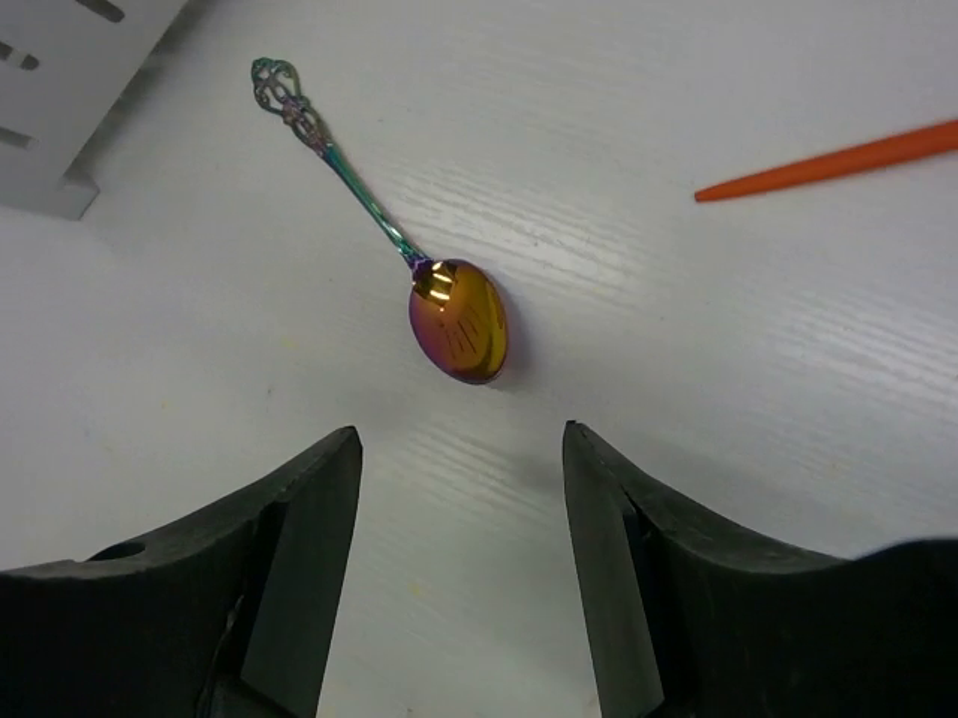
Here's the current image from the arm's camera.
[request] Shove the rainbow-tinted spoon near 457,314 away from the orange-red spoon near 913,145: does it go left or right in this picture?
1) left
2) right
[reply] 1
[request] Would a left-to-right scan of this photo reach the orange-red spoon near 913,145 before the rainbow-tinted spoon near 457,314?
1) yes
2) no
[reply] 2
